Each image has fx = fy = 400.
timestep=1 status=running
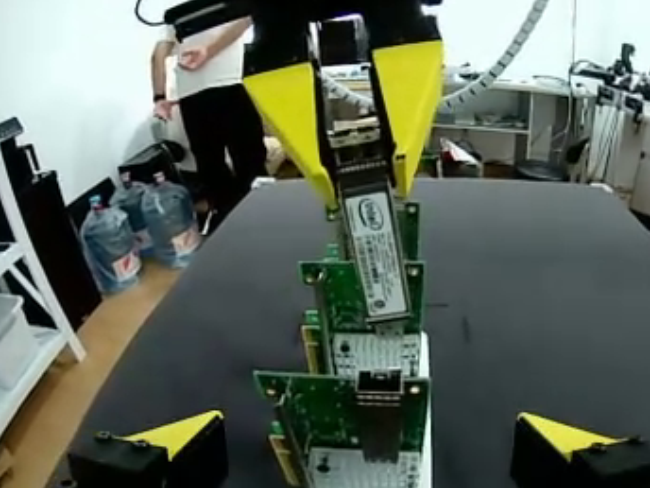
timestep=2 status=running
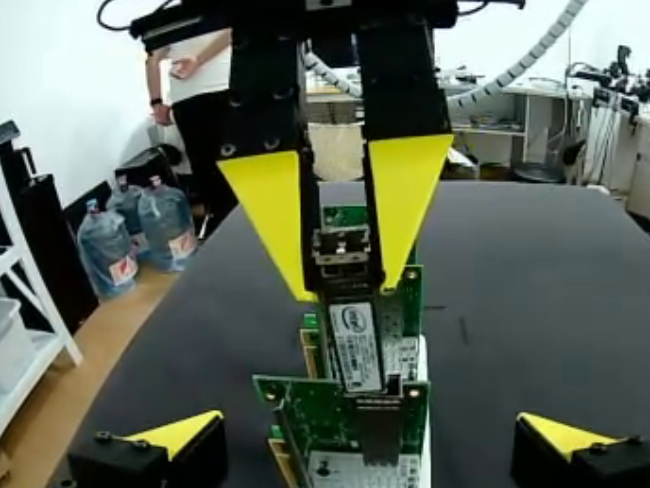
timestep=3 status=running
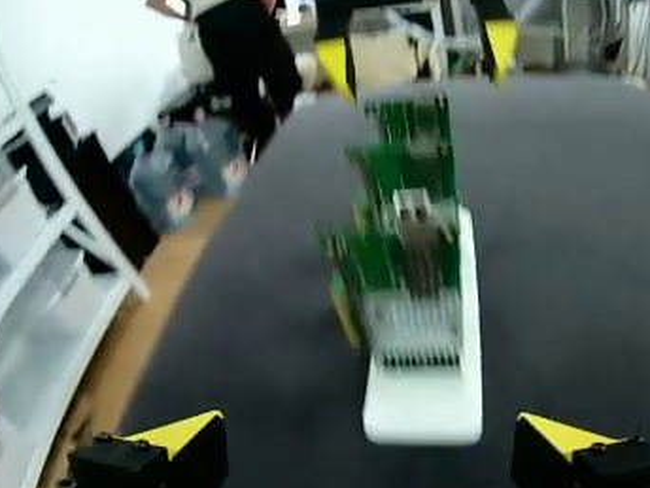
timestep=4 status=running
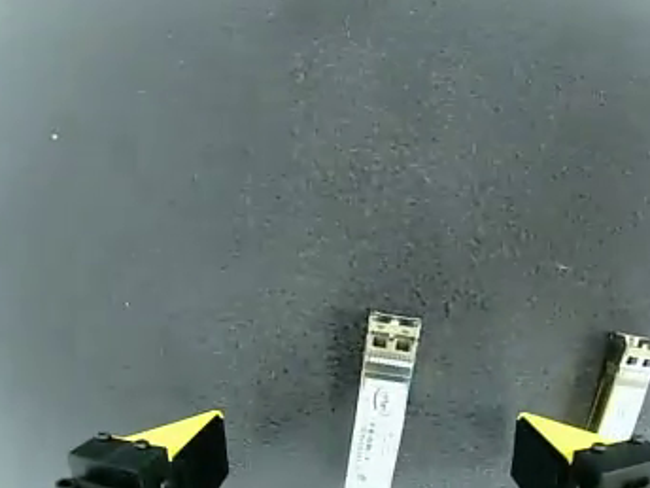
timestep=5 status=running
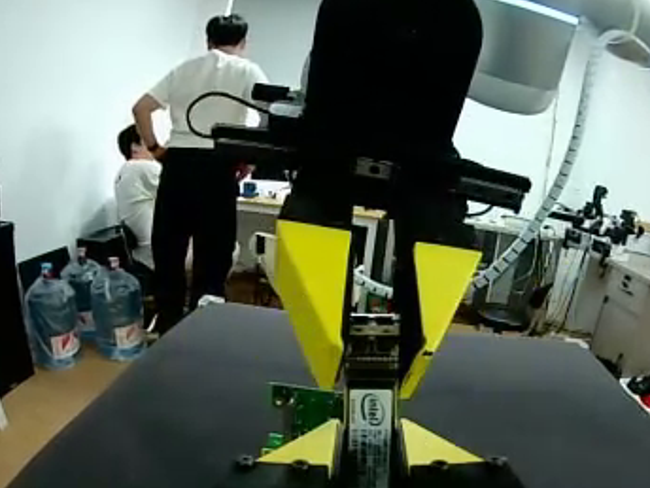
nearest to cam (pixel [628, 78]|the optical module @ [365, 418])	the optical module @ [365, 418]
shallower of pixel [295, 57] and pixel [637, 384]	pixel [637, 384]
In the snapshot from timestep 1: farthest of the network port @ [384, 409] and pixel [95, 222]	pixel [95, 222]
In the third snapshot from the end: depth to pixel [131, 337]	1.51 m
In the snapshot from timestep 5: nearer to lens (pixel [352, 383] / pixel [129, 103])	pixel [352, 383]
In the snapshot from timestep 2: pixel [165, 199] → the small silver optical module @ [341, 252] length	1.95 m
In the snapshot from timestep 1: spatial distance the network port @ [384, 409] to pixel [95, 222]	2.00 m
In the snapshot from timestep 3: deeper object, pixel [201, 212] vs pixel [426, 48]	pixel [201, 212]
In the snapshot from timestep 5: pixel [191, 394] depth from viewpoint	0.41 m
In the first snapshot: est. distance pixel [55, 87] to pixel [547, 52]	3.24 m
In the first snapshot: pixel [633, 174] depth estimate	1.79 m
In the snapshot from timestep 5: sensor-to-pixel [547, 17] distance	0.22 m
